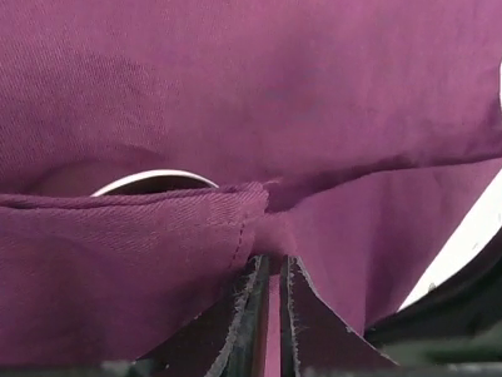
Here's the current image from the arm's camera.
[request] Report the distance the cloth @ (286, 38) lies ahead of the fingertips along the gripper's heading.
[reply] 87 mm.
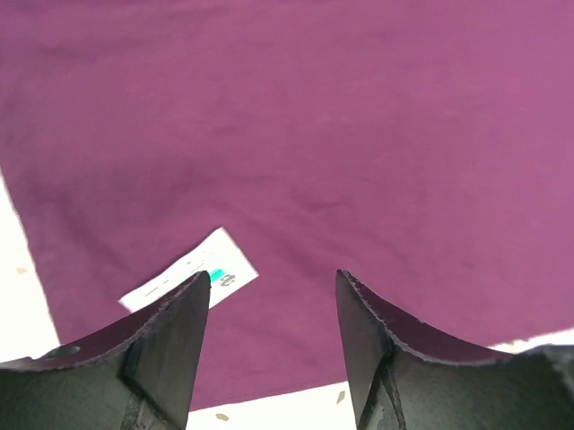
[request] Report the distance the cloth @ (386, 141) lies ahead of the fingertips along the gripper's heading.
[reply] 143 mm.
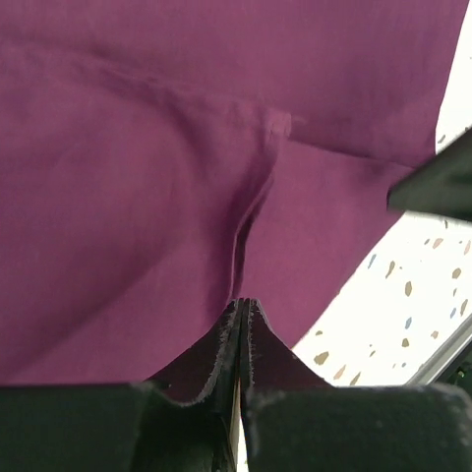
[request] Report the distance the cloth @ (163, 159) lies ahead of the fingertips along the gripper's heading.
[reply] 90 mm.
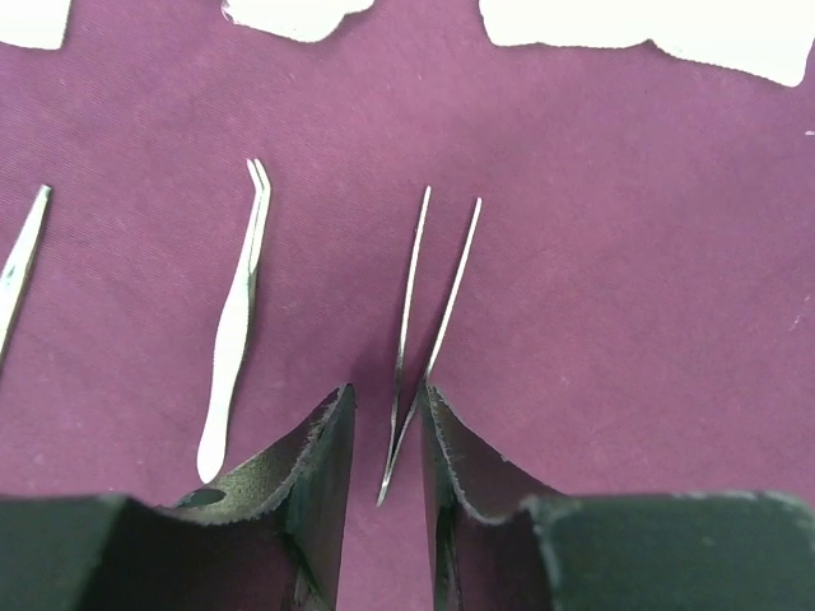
[request] Report the distance the small white packet @ (296, 24) lies ahead of the fingertips along the gripper's heading.
[reply] 57 mm.
